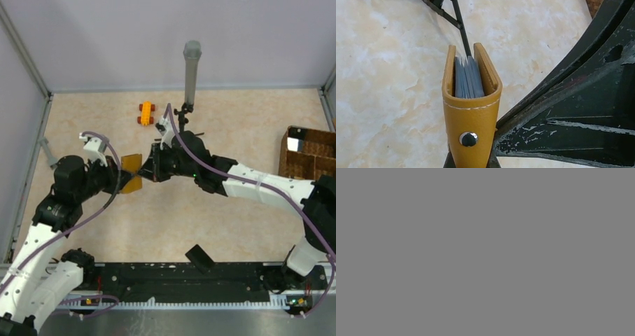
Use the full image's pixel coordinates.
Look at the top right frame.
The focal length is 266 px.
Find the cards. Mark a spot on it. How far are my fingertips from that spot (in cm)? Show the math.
Where the fingertips would meet: pixel (475, 158), depth ≈ 14.9 cm
Cards: pixel (468, 78), depth ≈ 11.4 cm
Forward = object depth − fingertip depth = 11.4 − 14.9 = -3.5 cm
Right of the fingertips ≈ -0.3 cm
Down from the fingertips ≈ -3.9 cm
Straight-line distance = √(forward² + right² + down²) = √((-3.5)² + (-0.3)² + (-3.9)²) = 5.2 cm
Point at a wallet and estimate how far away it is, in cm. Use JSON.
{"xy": [471, 114], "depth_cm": 9.4}
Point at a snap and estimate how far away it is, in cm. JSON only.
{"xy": [468, 138], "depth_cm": 9.8}
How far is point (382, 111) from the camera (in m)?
0.33
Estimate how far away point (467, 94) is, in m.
0.10
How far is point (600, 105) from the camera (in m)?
0.14
